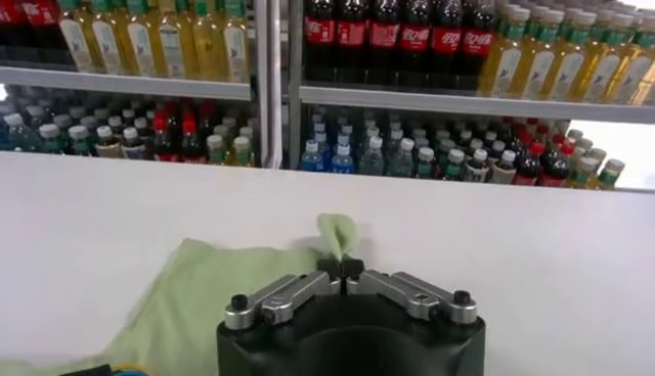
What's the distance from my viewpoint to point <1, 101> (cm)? Approximately 94.6 centimetres.
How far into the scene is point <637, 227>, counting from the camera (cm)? Roughly 27.9 centimetres.
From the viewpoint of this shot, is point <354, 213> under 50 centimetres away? Yep.
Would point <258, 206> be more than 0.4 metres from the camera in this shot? Nope.
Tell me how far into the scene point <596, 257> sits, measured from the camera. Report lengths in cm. That's 24.3 centimetres.
